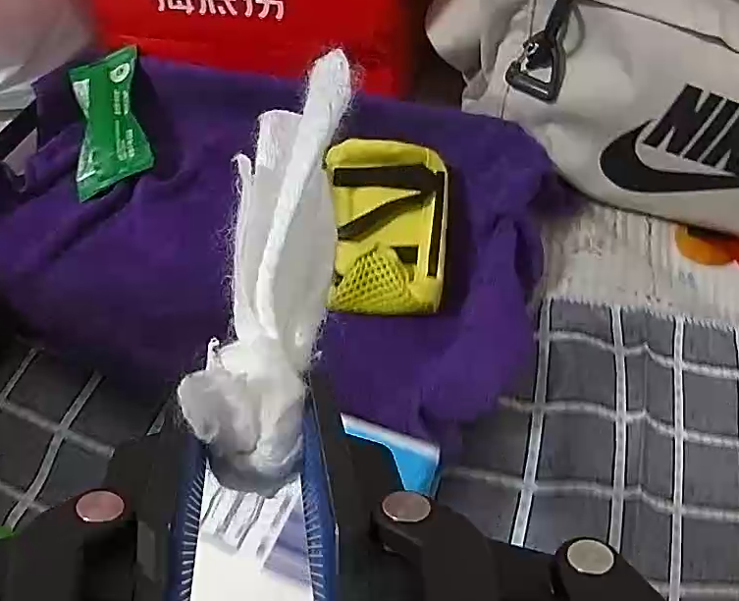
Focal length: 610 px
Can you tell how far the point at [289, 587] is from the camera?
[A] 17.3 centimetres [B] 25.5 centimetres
A
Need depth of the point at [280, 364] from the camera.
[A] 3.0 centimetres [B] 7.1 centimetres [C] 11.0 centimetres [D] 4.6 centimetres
C
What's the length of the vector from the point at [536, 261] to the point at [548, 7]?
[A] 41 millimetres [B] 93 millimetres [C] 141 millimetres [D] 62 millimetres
C
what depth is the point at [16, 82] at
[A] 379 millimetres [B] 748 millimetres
A
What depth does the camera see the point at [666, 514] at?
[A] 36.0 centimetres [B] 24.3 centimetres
B
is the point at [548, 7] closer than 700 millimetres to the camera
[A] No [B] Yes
B
